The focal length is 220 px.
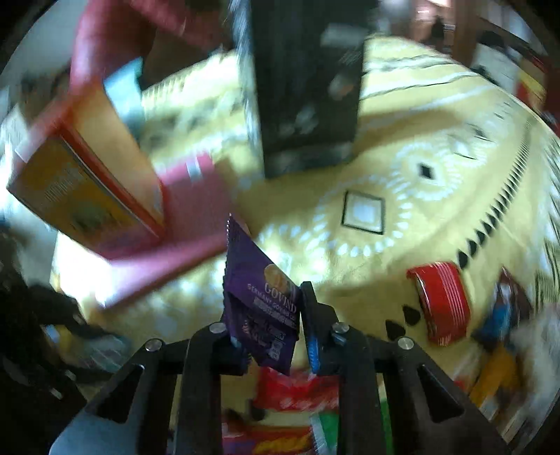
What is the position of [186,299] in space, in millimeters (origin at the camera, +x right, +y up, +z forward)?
(-75, -53, 154)

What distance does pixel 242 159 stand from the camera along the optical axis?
0.223 meters

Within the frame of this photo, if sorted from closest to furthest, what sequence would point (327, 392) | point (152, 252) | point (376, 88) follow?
point (327, 392) < point (152, 252) < point (376, 88)

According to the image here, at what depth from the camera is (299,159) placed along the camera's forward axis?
197 mm

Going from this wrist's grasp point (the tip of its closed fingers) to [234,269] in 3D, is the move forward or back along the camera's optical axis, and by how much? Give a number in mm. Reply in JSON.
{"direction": "back", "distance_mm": 53}

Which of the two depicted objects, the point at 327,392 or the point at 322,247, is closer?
the point at 327,392

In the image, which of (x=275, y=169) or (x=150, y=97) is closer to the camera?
(x=275, y=169)

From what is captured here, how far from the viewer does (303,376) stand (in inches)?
4.33

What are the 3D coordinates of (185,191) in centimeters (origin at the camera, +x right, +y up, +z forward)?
(-9.8, 4.3, 20.6)

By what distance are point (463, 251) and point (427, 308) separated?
0.066 m

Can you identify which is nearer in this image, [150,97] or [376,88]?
[376,88]

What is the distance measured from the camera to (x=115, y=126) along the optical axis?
130 millimetres

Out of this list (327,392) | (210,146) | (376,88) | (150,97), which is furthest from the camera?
(150,97)

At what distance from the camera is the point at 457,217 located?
0.488ft

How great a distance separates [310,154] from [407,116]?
0.178 metres

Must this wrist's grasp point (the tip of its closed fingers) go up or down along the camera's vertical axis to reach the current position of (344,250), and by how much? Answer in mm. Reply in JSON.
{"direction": "up", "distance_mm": 24}

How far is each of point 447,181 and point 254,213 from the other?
203 millimetres

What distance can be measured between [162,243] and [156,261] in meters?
0.018

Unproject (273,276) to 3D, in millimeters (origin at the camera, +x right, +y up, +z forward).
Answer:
(-3, -20, 95)

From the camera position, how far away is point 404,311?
0.124 m

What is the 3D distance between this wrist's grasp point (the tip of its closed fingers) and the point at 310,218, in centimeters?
6.8

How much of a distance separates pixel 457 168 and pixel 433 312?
0.567 feet

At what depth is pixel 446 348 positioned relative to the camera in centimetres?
10.0

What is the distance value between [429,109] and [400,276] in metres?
0.293

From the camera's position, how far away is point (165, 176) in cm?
22.7

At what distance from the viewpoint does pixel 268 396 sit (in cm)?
10.4

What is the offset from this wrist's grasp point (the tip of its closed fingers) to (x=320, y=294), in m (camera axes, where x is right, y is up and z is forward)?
(0.027, -0.006, 0.012)
